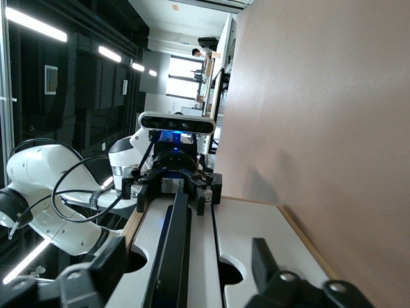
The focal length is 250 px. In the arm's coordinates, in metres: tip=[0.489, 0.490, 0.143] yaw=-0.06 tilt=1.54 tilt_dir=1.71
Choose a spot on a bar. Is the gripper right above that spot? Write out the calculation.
Bar: pixel (170, 257)
Going straight down, the gripper lands at: (398, 272)
Offset right in the picture ≈ -0.008 m
Offset up in the picture ≈ -0.004 m
Picture right, in the arm's axes = (cos(yaw), sin(yaw)) = (cos(-0.06), sin(-0.06)) = (0.998, -0.060)
Picture up, in the arm's axes = (-sin(yaw), cos(yaw)) = (0.060, 0.998)
Move = offset right × picture right + offset up × picture up = -0.008 × (0.998, -0.060) + (-0.004) × (0.060, 0.998) = (-0.008, -0.004) m
Goal = tip + move = (0.489, 0.490) + (-0.008, -0.004) = (0.481, 0.486) m
Length of the move = √((-0.008)² + (-0.004)²) = 0.009 m
Lined up (within 0.02 m)? 0.009 < 0.02, so yes
